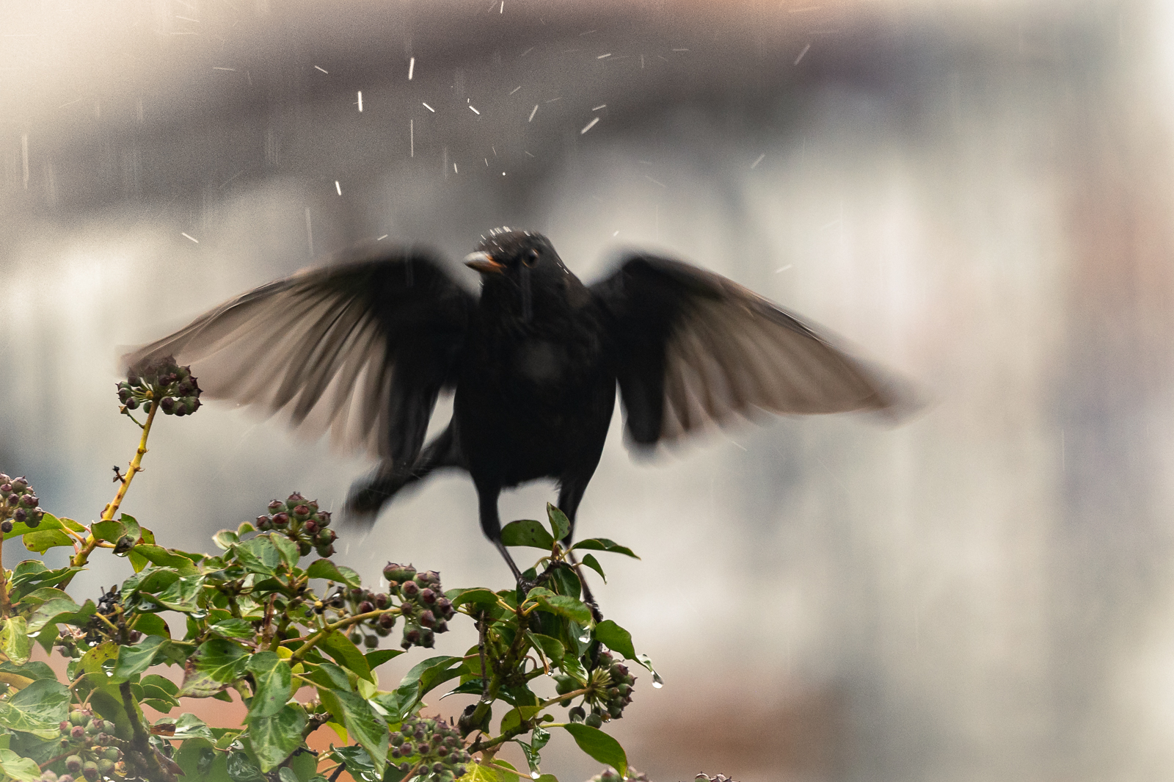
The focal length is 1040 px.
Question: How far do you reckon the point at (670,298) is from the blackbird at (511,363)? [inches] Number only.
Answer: 3.0

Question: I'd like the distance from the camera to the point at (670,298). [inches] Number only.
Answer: 17.5

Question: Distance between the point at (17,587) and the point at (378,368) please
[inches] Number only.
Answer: 8.4

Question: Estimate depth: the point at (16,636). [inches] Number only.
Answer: 9.7

